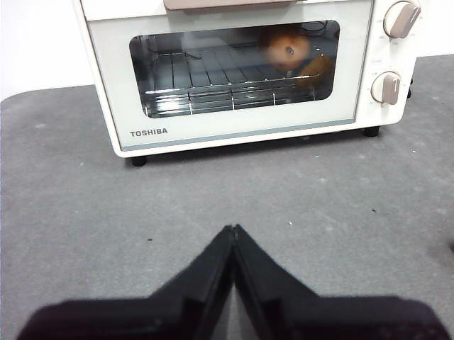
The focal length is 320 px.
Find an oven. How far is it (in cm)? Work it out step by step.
Pixel: (218, 90)
Endpoints: (95, 78), (411, 78)
Span in pixels = 411 - 95 = 316 px
Actual span ~ 35.2 cm
Distance = focal length * actual span / span in pixels = 320 * 35.2 / 316 = 35.6 cm
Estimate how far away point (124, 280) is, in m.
0.26
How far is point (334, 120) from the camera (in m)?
0.40
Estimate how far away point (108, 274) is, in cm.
26.9
